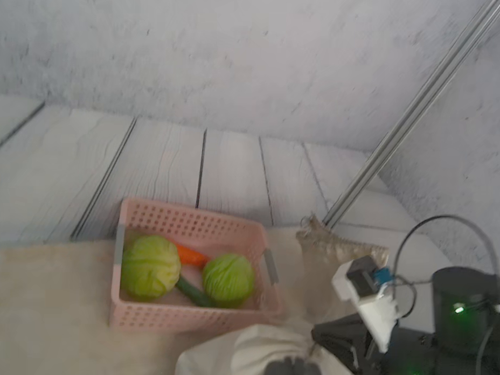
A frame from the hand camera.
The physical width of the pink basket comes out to 291 mm.
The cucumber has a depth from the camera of 643 mm.
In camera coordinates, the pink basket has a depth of 754 mm.
